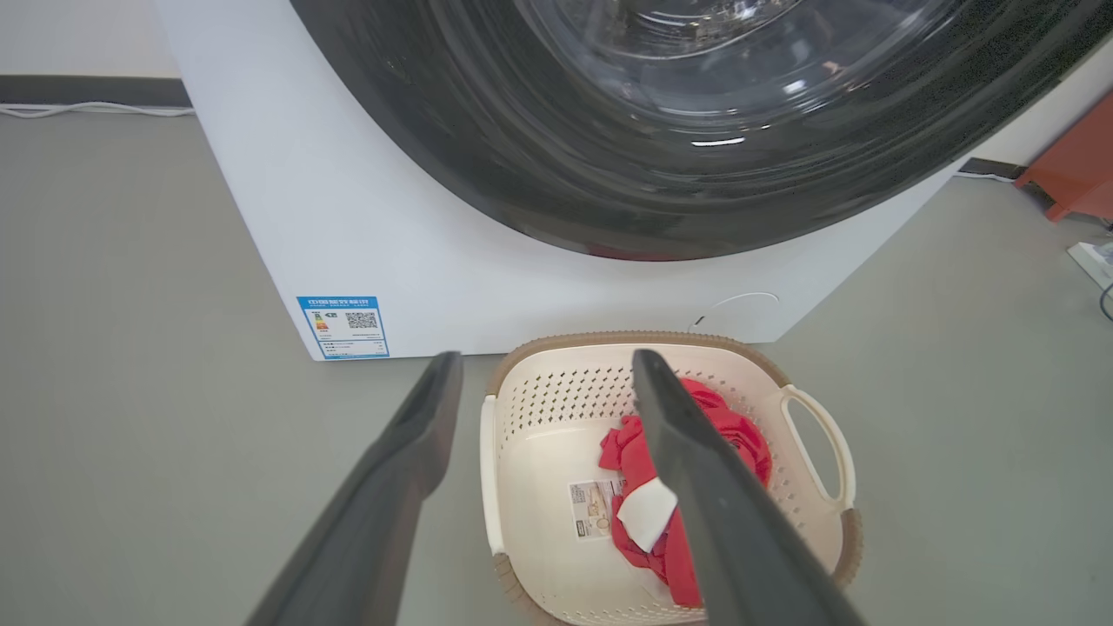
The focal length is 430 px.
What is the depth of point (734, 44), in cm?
27.8
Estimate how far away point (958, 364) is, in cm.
65.3
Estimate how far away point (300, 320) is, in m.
0.406
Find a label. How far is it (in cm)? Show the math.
Position in the image: (342, 316)
Opposite edges: (310, 328), (382, 326)
Span in pixels = √((382 − 310)² + (328 − 326)²) = 72 px
Real span ≈ 6.9 cm
Depth = focal length × real span ÷ span in pixels = 430 × 6.9 ÷ 72 = 41.2 cm
